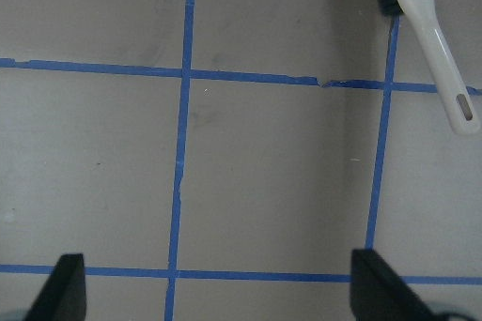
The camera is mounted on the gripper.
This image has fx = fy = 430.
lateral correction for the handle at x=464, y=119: right
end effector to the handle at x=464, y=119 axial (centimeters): 26.5
